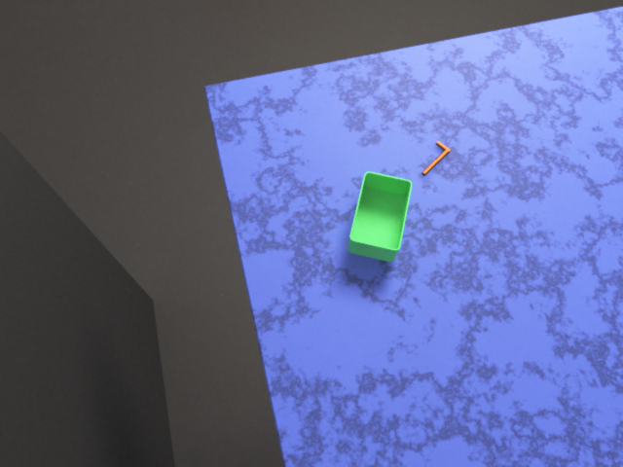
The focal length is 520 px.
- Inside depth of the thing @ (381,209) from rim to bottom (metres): 0.038
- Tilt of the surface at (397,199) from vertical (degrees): 89
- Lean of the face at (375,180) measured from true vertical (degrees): 0
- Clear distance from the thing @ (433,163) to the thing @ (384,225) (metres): 0.043
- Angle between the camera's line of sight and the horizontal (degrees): 66
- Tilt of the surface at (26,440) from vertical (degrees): 0
